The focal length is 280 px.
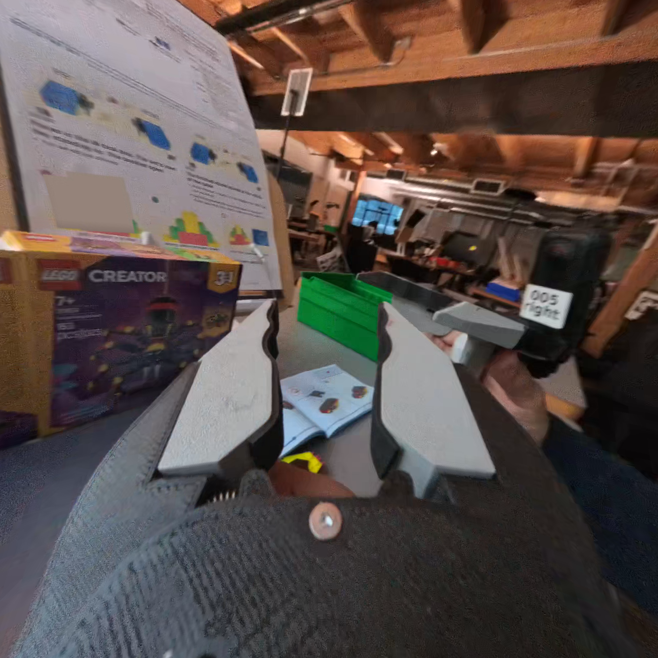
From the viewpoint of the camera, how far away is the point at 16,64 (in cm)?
22.9

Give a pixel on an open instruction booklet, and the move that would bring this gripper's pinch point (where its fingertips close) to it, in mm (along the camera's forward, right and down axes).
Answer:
(324, 398), offset (187, -5, 101)

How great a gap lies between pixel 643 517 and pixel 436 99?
4.95m

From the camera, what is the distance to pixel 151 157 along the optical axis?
12.12 inches

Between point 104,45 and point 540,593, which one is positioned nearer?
point 540,593

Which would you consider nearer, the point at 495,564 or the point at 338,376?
the point at 495,564

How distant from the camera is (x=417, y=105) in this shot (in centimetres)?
392.0

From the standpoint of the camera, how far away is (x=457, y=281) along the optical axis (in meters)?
4.54

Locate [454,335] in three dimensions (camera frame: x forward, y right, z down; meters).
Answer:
(0.245, 0.111, 0.006)

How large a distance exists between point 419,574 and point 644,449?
1224 millimetres

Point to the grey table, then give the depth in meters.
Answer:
(342, 459), 0.263 meters

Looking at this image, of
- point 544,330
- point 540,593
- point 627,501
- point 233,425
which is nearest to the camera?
point 540,593

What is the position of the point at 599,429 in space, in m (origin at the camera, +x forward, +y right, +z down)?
(0.887, 0.871, 0.323)

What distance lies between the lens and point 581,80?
280.4 cm

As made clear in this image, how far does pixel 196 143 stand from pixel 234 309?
9.19 inches

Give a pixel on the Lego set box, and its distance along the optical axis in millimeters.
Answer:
[117,338], 217 millimeters

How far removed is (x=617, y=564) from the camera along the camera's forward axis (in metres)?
0.22

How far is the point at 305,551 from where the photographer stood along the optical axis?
0.05m

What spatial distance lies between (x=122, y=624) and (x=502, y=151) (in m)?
6.41

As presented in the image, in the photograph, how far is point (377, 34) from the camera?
3.57m

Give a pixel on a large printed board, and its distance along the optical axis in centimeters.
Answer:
(135, 142), 29.6 centimeters

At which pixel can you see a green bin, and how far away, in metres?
(338, 313), 0.523 metres
